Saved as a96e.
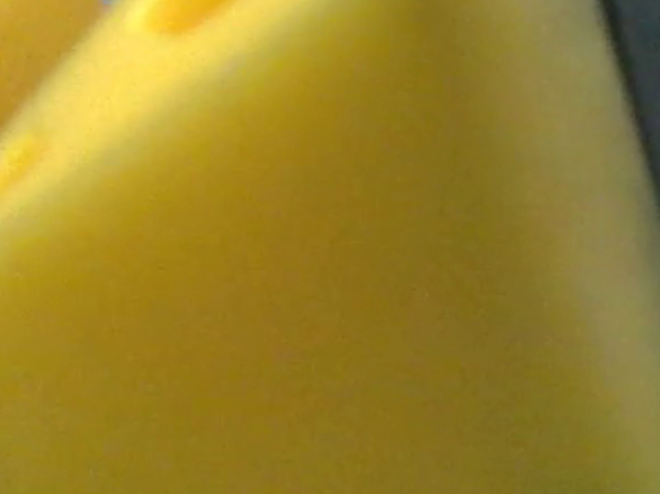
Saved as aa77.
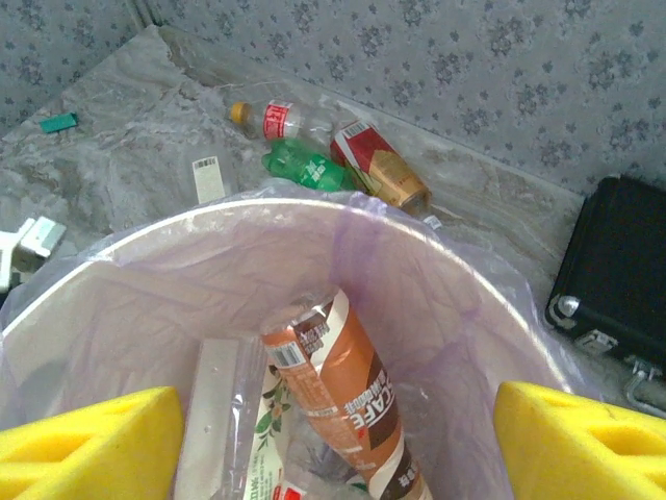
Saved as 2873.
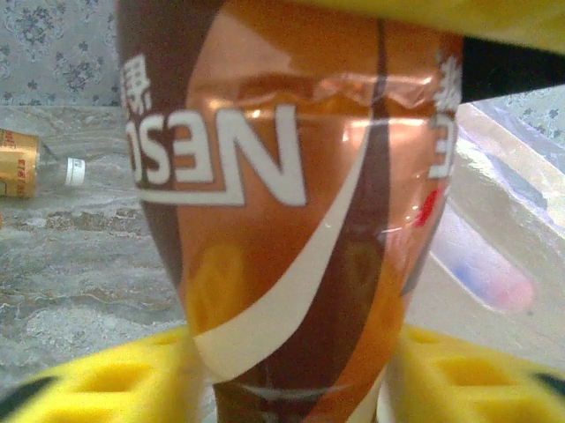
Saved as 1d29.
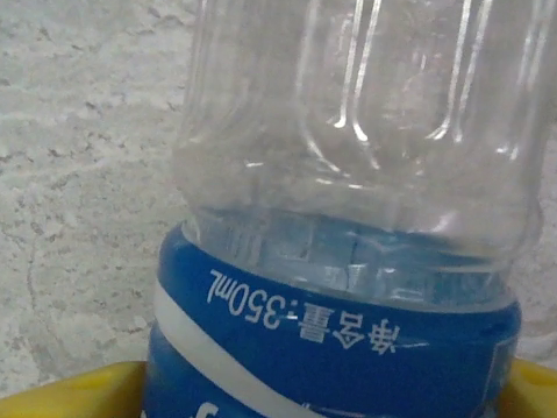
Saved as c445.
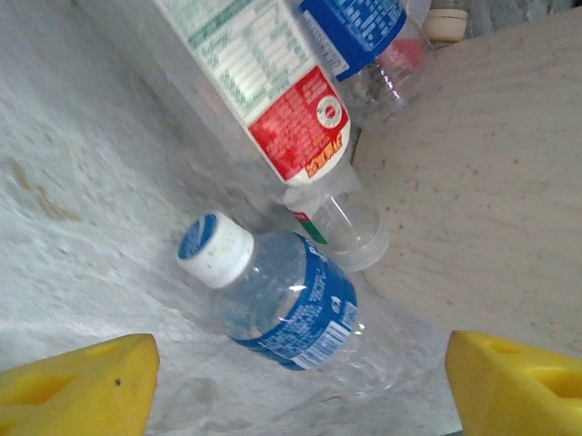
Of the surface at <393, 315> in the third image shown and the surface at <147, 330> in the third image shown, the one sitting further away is the surface at <147, 330> in the third image shown.
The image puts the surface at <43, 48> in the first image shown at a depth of 9 centimeters.
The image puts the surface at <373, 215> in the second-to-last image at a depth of 12 centimeters.
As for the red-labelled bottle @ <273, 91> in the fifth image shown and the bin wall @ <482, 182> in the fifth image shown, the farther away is the bin wall.
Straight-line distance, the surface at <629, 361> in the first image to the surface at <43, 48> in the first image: 8 centimeters.
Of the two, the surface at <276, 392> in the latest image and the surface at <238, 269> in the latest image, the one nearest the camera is the surface at <238, 269> in the latest image.
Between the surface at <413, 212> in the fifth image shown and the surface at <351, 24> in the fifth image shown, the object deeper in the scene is the surface at <413, 212> in the fifth image shown.
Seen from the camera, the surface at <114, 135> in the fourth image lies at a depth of 11 centimeters.
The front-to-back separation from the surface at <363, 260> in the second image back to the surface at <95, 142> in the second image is 40 centimeters.
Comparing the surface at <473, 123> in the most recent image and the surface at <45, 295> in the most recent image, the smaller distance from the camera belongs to the surface at <45, 295> in the most recent image.
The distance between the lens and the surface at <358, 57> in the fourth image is 11 centimeters.
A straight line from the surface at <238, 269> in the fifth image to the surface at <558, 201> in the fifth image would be 14 centimeters long.
